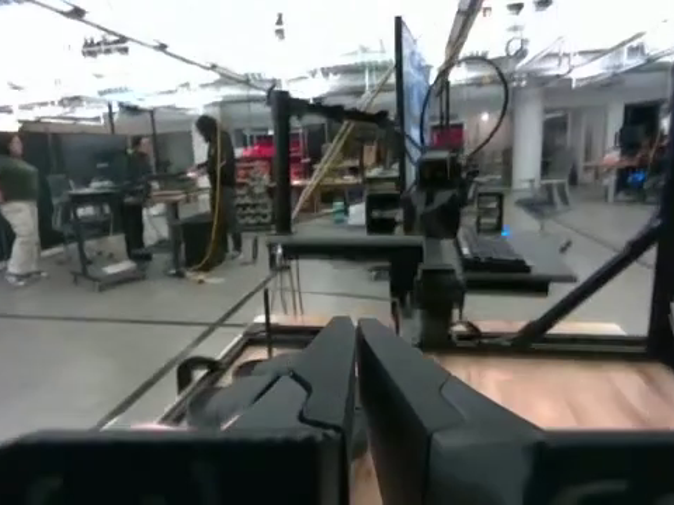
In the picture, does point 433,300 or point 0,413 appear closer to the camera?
point 433,300

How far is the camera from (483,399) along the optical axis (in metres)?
0.067

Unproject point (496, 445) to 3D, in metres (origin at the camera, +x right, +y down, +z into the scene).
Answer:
(0.015, 0.018, 0.043)

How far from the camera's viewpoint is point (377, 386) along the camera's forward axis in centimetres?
8.3

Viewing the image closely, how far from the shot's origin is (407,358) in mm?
81

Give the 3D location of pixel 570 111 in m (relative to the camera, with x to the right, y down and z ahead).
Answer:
(2.025, -1.226, 4.048)

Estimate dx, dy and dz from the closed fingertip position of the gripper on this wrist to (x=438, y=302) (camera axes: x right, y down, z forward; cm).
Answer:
(17.7, 6.9, 71.6)

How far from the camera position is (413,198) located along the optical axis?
621 millimetres

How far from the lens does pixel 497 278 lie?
1092 mm

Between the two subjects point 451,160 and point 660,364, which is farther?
point 660,364

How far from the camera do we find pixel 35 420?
6.798 feet

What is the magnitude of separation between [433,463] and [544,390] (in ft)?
2.368

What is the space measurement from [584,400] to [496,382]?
0.396 ft

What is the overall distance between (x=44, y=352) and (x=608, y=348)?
301.8 centimetres

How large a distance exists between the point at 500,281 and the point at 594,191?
3.678 metres

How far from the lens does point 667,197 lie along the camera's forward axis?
2.364 feet

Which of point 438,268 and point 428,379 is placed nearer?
point 428,379

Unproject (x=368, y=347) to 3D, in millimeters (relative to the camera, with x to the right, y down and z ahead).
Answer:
(6, 18, 88)

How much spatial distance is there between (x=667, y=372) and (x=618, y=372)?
72mm

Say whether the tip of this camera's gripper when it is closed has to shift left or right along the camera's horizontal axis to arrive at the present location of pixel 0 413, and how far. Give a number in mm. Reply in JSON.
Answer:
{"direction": "left", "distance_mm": 1666}

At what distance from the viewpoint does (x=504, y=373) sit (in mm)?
741

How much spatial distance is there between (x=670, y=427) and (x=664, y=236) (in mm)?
298

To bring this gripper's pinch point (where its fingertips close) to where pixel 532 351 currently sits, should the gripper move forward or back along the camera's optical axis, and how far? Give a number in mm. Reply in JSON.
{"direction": "forward", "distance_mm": 696}

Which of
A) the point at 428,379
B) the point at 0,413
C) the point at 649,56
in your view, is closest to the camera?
the point at 428,379

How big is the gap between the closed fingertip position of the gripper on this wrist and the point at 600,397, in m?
0.700

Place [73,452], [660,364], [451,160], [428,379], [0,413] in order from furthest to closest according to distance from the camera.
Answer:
1. [0,413]
2. [660,364]
3. [451,160]
4. [428,379]
5. [73,452]

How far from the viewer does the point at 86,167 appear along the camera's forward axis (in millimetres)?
4094
